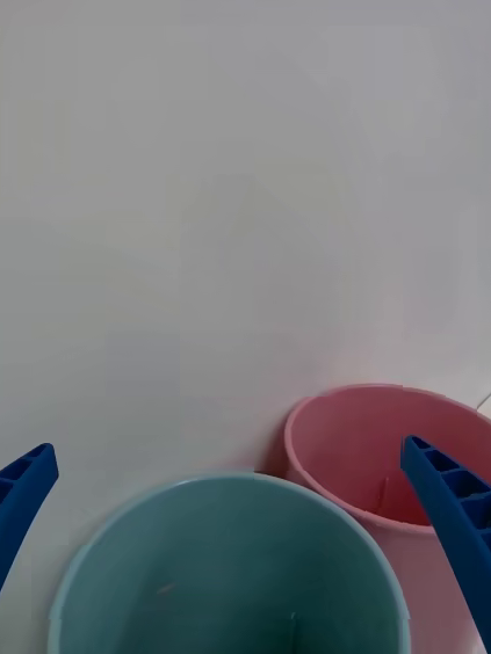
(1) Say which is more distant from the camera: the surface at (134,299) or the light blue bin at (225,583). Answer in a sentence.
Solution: Between the surface at (134,299) and the light blue bin at (225,583), the more distant from the lens is the light blue bin at (225,583).
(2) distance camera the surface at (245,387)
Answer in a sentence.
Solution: From where the picture was taken, the surface at (245,387) is about 31.7 centimetres away.
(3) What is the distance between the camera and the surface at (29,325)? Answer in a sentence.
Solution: In this image, the depth of the surface at (29,325) is roughly 19.8 centimetres.
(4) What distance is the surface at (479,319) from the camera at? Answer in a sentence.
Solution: Measured from the camera, the surface at (479,319) is 63.8 centimetres away.
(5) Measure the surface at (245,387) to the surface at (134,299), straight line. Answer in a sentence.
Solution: distance from the surface at (245,387) to the surface at (134,299) is roughly 11.7 centimetres
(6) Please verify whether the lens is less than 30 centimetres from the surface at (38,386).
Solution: yes
